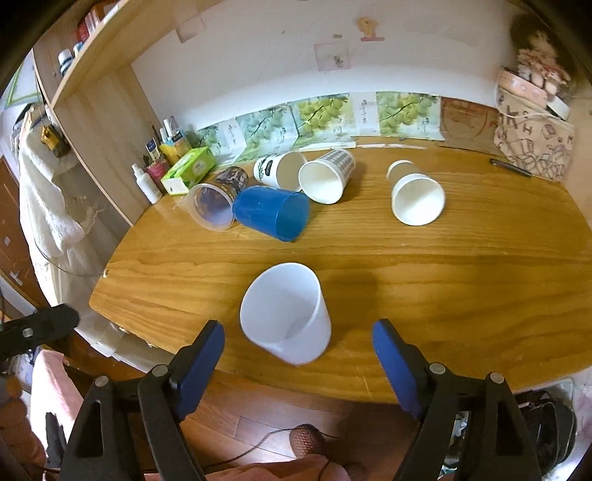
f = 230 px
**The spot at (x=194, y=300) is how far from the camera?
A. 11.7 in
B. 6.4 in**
A

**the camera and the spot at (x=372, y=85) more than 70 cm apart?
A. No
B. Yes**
A

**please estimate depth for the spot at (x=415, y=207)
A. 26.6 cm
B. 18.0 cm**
A

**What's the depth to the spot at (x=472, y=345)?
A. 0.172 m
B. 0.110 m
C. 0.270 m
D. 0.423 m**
A

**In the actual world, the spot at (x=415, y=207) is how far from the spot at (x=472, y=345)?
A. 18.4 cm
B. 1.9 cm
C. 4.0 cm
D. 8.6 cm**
A

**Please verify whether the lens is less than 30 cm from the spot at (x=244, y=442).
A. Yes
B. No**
B

